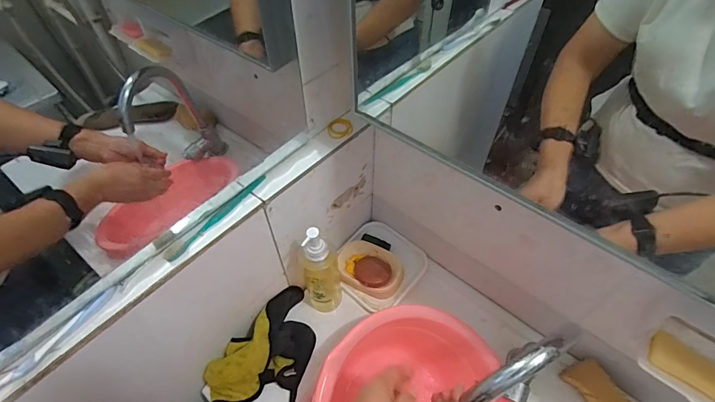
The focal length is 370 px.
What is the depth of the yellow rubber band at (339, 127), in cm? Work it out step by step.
Edges: (326, 128), (353, 128)
Physical size ≈ 4.5 cm
Apparent size = 353 - 326 = 27 px
Depth = focal length · physical size / apparent size = 370 · 4.5 / 27 = 61.7 cm
